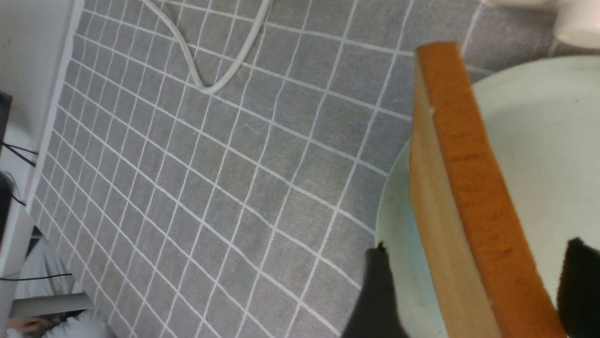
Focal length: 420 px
> How do the point at x=33, y=154 and the point at x=258, y=62 compare, which is closer to the camera?
A: the point at x=33, y=154
B: the point at x=258, y=62
B: the point at x=258, y=62
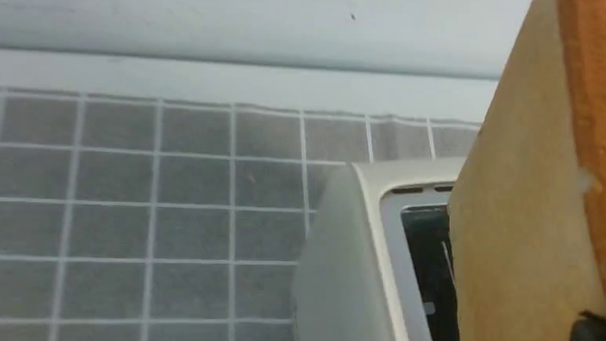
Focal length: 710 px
> How do the point at x=131, y=248 and the point at x=557, y=108 compare, which is closer to the camera?
A: the point at x=557, y=108
B: the point at x=131, y=248
A: the point at x=557, y=108
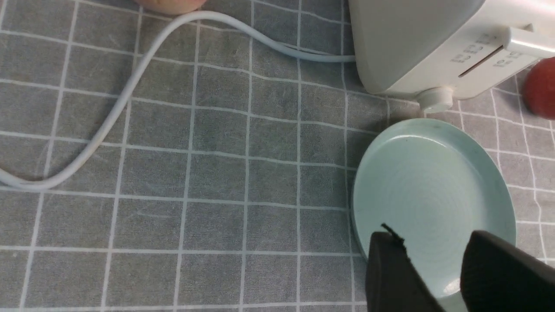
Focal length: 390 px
> How do the point at x=520, y=255 and the point at x=308, y=271 compare, which is closer to the camera?
A: the point at x=308, y=271
B: the point at x=520, y=255
B: the point at x=520, y=255
